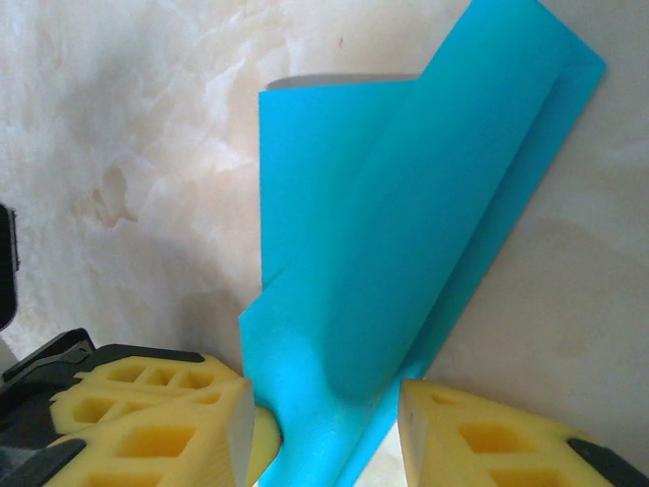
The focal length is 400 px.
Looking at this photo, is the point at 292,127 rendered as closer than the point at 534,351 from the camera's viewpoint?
No

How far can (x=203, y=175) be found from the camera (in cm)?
13.6

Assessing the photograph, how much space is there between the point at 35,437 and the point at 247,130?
101 millimetres

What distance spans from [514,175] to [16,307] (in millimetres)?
157

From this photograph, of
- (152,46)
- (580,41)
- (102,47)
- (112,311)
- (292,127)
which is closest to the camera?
(580,41)

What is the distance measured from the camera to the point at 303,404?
11.1 centimetres

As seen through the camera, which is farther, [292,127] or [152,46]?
[152,46]

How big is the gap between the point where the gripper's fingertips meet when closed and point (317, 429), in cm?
2.2

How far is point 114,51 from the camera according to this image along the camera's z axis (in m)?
0.160

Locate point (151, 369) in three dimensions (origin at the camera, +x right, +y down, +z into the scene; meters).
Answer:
(-0.059, 0.041, 0.134)

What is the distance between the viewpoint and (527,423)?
0.069 meters

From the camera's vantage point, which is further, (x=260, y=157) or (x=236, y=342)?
(x=236, y=342)

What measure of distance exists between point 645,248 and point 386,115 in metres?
0.053

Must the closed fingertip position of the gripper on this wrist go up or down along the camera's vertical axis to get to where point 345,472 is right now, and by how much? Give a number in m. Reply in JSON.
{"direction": "down", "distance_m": 0.028}

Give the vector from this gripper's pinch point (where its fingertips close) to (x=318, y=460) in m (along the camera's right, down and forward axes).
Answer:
(-0.002, 0.024, 0.018)

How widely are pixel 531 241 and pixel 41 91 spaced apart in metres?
0.260

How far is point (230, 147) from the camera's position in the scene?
0.408 ft

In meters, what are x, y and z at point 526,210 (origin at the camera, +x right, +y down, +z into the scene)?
(0.038, -0.007, 0.074)

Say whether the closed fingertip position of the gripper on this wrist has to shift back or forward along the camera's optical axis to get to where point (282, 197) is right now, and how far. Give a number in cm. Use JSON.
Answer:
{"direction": "forward", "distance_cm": 1.9}

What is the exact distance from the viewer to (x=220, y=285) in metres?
0.142

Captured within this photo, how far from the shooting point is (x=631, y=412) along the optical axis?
69 millimetres

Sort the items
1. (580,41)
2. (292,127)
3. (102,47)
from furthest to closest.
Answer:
(102,47)
(292,127)
(580,41)

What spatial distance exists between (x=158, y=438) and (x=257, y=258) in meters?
0.064

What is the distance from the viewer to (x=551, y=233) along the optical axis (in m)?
0.072

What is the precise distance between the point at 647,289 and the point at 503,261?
0.074ft

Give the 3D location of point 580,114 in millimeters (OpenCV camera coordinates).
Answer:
(43, -22, 66)

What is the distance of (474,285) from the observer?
8.2 cm
